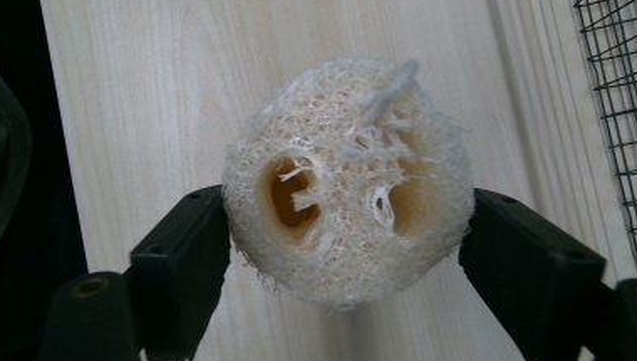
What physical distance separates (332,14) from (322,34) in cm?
1.1

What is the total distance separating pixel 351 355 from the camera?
0.163 m

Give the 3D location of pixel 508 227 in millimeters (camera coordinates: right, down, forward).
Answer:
(41, 10, 78)

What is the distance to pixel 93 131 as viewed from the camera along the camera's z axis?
16.5 centimetres

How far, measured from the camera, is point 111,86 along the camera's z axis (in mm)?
166

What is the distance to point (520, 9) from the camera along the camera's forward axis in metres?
0.172

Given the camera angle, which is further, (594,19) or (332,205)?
(594,19)

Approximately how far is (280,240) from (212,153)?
94 mm

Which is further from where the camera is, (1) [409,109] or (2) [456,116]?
(2) [456,116]

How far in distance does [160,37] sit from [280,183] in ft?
0.409

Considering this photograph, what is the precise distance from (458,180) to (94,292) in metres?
0.077

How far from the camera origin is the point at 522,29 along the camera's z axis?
171 millimetres

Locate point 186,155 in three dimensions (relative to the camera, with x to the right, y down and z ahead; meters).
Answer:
(-0.060, -0.012, 0.166)

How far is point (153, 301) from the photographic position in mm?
66

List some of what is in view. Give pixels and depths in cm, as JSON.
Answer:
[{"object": "round loofah sponge", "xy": [347, 182], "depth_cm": 8.1}]

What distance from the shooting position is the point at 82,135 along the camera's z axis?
6.48 inches

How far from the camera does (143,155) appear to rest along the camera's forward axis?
0.541 ft
